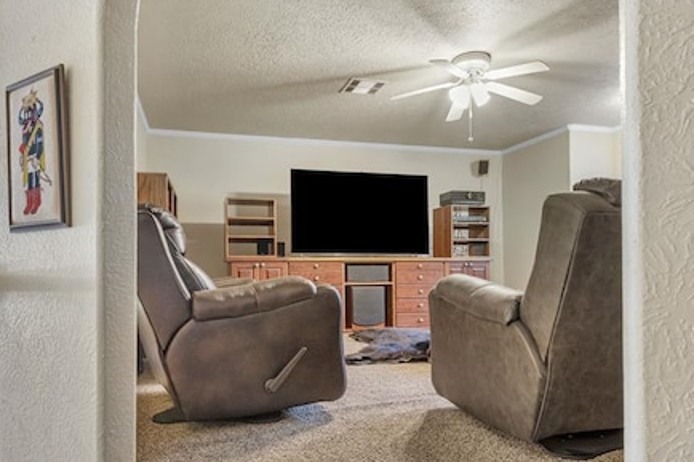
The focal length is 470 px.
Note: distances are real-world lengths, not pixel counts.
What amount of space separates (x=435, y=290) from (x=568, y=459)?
886mm

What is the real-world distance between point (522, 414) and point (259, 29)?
103 inches

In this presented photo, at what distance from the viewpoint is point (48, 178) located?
3.91 ft

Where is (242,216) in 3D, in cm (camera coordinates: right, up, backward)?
(-121, 15, -531)

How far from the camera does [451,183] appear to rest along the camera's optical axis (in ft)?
20.5

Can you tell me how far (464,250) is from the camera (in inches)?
234

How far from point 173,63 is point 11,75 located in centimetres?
228

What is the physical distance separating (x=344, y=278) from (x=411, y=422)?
3242 millimetres

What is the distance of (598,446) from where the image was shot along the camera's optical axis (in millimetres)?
1733

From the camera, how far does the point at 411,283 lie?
17.9 feet

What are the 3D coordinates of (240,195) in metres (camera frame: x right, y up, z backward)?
(-1.24, 0.39, -5.40)

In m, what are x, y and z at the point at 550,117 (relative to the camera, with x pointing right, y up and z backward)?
(2.07, 1.15, -5.01)

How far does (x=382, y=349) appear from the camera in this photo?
3.61m

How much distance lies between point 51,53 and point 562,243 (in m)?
1.64

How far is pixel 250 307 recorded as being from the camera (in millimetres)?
1944

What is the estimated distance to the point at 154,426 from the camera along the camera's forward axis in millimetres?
1943

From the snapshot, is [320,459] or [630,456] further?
[320,459]

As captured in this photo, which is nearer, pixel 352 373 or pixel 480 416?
pixel 480 416

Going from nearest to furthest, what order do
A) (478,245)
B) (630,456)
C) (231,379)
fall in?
(630,456) < (231,379) < (478,245)

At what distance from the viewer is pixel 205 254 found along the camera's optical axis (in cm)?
523

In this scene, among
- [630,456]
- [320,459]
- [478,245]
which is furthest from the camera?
[478,245]

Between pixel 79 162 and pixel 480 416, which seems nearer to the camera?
pixel 79 162

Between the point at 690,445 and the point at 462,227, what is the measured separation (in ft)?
17.4
